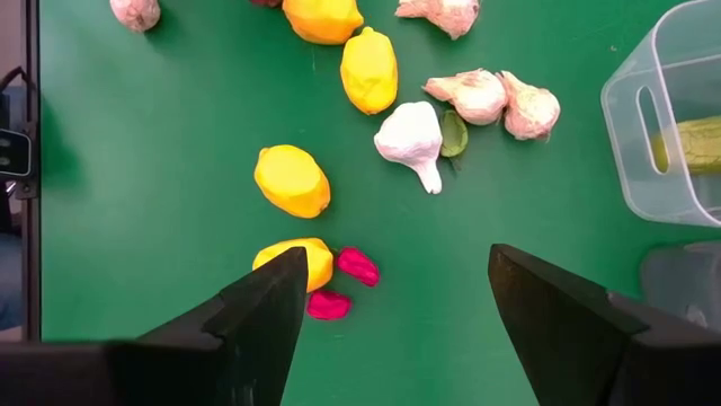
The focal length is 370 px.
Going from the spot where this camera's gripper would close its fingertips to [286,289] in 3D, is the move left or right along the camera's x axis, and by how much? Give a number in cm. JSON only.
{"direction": "left", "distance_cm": 2.8}

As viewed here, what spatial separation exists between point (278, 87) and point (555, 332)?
333 millimetres

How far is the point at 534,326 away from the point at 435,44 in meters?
0.308

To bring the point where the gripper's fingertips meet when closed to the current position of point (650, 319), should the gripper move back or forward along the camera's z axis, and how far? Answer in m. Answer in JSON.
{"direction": "back", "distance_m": 0.048}

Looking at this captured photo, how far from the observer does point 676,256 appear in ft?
0.841

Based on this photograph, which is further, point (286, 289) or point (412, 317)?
point (412, 317)

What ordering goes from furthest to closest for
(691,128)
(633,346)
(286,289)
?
(691,128) > (286,289) > (633,346)

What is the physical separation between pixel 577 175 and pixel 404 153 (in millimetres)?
151

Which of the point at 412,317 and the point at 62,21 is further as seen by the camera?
the point at 62,21

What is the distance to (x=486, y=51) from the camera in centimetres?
32.8

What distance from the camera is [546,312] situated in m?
0.076

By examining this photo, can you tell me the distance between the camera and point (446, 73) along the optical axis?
331 mm

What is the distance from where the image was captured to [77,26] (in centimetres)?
38.7

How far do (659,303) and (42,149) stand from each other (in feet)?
1.912

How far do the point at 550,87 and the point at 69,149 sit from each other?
47.4 centimetres

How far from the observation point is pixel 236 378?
0.215 feet

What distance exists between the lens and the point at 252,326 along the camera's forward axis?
7.1cm

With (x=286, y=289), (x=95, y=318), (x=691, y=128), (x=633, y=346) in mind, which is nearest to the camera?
(x=633, y=346)

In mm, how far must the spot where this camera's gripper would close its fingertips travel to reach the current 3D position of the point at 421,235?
218

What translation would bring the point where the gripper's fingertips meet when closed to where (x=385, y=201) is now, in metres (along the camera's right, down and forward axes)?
(0.014, -0.020, 0.220)

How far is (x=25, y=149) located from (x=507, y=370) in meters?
0.506

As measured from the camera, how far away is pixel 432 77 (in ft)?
1.092

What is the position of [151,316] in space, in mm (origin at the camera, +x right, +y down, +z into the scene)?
(-200, 109, 351)

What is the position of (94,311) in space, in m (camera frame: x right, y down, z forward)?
(-0.263, 0.108, 0.360)

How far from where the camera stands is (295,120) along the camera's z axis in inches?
13.71

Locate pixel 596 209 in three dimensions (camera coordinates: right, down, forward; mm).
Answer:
(198, 5, 303)
